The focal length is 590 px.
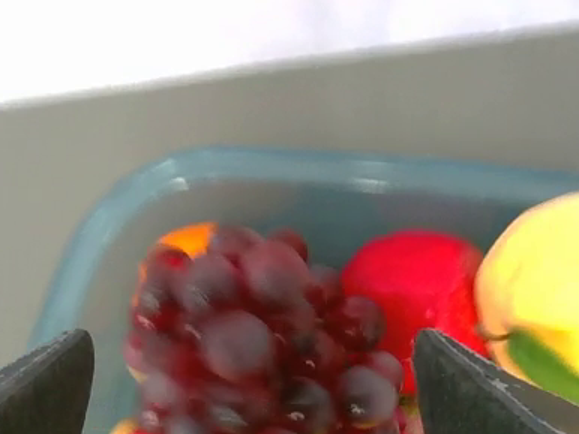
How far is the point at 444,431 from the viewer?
0.124 m

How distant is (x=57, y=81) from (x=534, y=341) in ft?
1.091

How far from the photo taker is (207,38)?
0.348 metres

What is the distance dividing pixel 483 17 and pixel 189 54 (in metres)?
0.170

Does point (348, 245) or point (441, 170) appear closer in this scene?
point (441, 170)

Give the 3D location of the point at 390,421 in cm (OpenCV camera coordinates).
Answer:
(3.5, 7.0, 19.8)

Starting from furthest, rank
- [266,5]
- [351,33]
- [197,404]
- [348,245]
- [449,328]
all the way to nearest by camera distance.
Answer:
[351,33] > [266,5] > [348,245] > [449,328] > [197,404]

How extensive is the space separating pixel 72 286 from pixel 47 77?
7.00 inches

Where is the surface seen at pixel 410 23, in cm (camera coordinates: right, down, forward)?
(6.6, -10.6, 33.6)

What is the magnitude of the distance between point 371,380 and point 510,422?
0.334 feet

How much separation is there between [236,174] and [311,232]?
0.050 m

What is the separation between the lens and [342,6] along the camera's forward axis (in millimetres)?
324

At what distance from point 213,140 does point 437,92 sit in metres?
0.134

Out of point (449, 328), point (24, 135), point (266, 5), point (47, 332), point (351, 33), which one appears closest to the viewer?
point (449, 328)

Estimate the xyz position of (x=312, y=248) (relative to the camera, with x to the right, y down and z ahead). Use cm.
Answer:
(1.2, 1.7, 30.3)

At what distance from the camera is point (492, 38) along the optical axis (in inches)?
13.57

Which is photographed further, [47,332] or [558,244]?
[47,332]

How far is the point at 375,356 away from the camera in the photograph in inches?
7.98

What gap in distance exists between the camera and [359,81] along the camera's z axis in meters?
0.356

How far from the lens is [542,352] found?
0.621 feet

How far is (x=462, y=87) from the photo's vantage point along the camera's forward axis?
34.0cm

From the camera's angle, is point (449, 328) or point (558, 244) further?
point (449, 328)

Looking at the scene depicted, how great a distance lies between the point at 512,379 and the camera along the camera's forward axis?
0.109m
